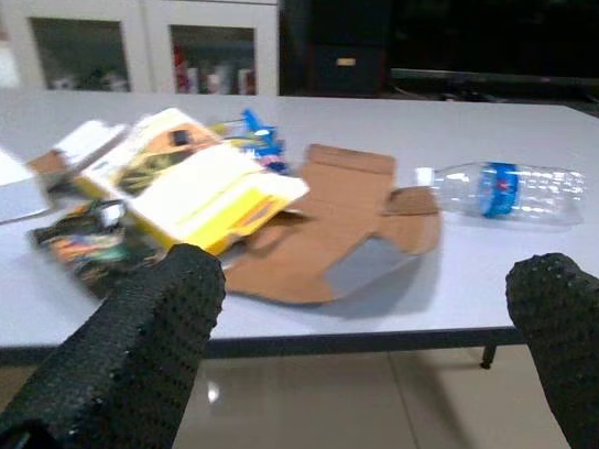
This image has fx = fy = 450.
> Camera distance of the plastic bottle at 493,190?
about 45.1 cm
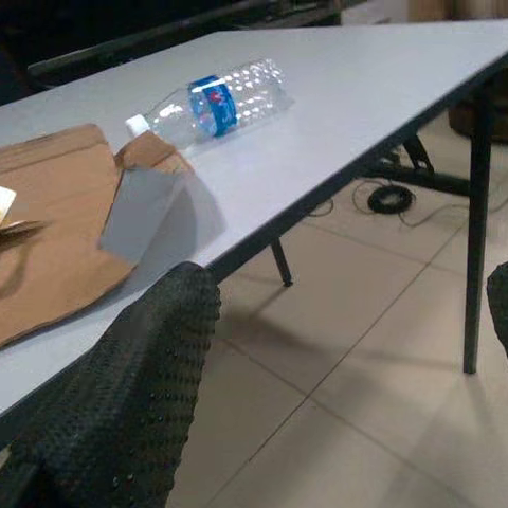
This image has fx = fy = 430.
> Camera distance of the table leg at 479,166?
about 65.4 cm
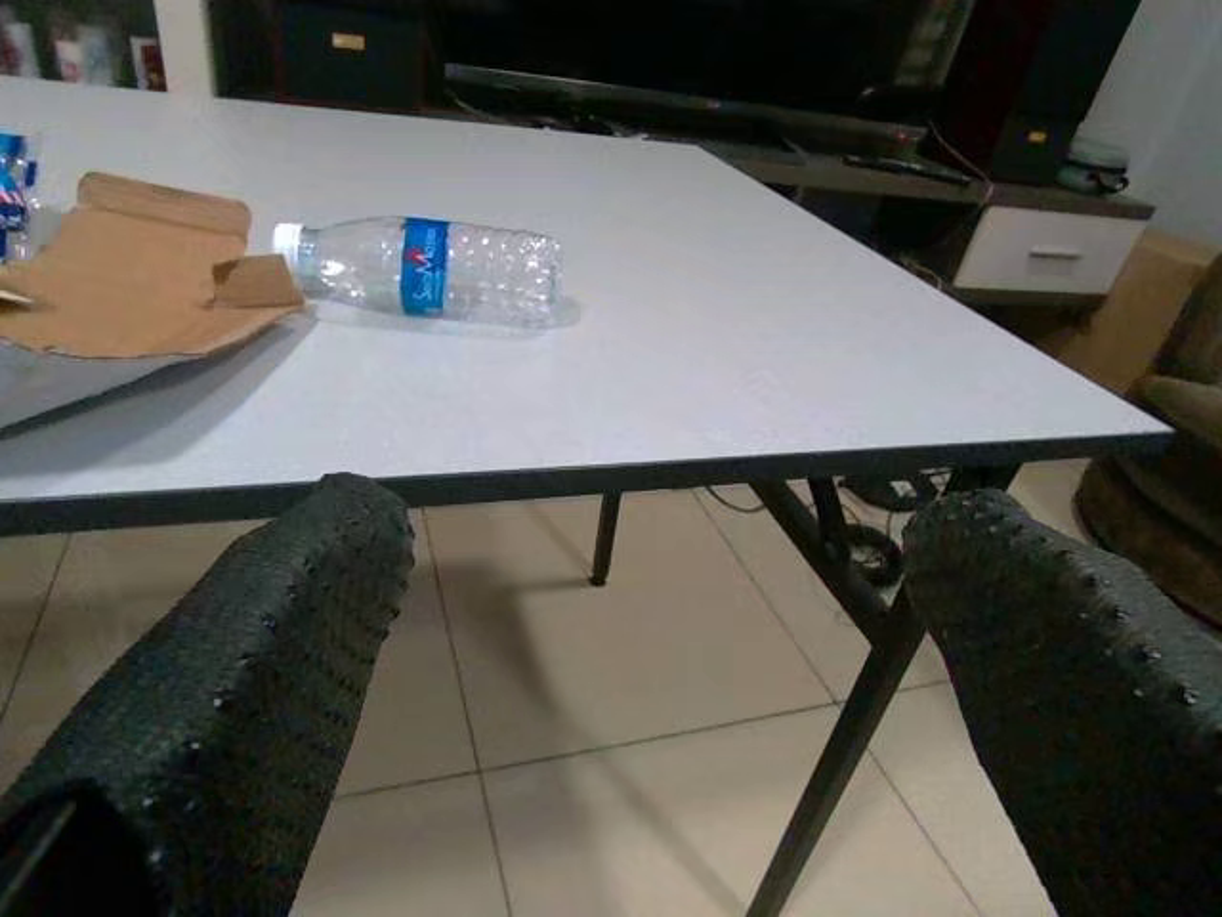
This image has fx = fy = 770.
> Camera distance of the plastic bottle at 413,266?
about 41.3 cm
